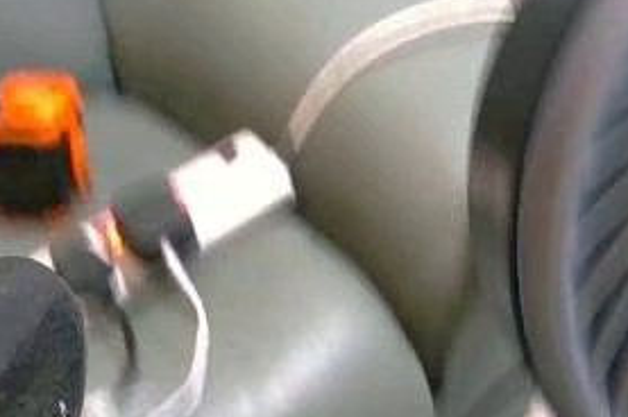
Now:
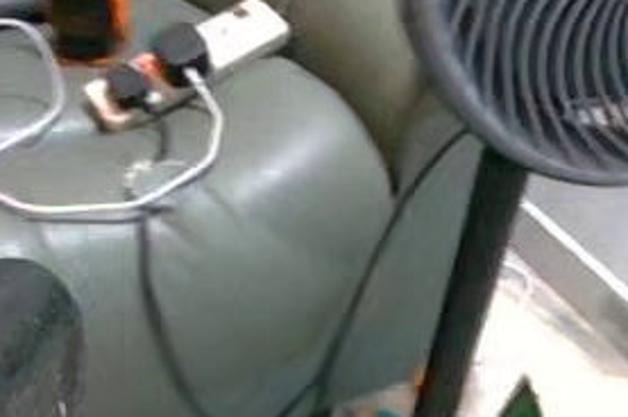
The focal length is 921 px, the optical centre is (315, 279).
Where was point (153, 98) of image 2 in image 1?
[117, 285]
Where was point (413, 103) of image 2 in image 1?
[464, 294]
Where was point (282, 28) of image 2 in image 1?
[286, 182]
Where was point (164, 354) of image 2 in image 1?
out of view
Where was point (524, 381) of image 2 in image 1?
out of view
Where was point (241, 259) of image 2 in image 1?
out of view
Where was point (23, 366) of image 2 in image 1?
on the gripper
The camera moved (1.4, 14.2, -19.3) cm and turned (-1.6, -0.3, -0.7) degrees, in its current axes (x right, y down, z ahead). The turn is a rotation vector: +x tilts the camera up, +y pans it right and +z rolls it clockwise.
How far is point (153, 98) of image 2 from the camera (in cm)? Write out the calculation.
Same point in image 1: (117, 285)
Lens distortion: small
Without the rotation = (117, 285) rotated by (1.6, 0.3, 0.7) degrees = (122, 257)
Parallax in y = 257 - 98 = 159 px
Pixels from centre = 257 - 279 = -22 px
Depth = (focal length · move down - pixels from centre · move ahead) / parallax = (921 · 14.2 - (-22) · (-19.3)) / 159 = (13078.2 - 424.6) / 159 = 12653.6 / 159 = 79.6 cm
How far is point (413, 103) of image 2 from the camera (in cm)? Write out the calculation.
Same point in image 1: (464, 294)
Lens distortion: small
Without the rotation = (464, 294) rotated by (1.6, 0.3, 0.7) degrees = (469, 270)
Parallax in y = 270 - 103 = 167 px
Pixels from centre = 270 - 279 = -9 px
Depth = (focal length · move down - pixels from centre · move ahead) / parallax = (921 · 14.2 - (-9) · (-19.3)) / 167 = (13078.2 - 173.7) / 167 = 12904.5 / 167 = 77.3 cm
